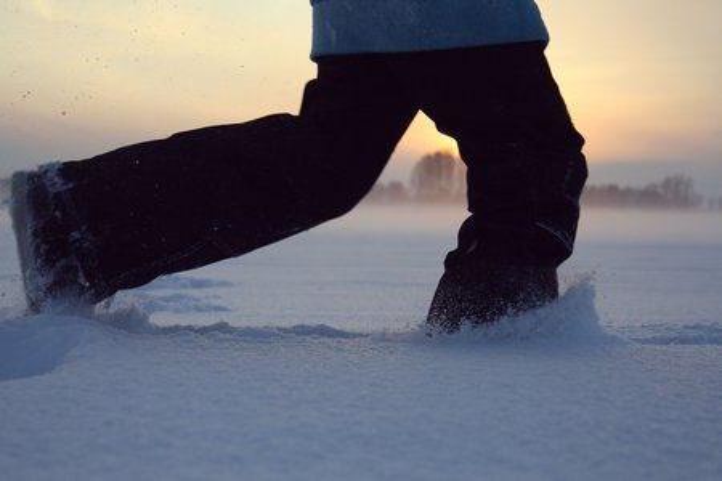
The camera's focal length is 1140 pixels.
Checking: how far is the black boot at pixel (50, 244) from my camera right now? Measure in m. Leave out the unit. 1.95
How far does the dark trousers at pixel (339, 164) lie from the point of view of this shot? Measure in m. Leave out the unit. 2.10
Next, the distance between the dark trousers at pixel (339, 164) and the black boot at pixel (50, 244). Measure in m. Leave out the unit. 0.53
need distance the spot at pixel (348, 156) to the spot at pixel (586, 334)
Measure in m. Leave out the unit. 0.54
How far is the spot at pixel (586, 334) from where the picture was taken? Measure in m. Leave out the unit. 2.00
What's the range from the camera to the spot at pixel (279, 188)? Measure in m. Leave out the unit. 2.05
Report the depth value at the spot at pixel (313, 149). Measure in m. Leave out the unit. 2.08
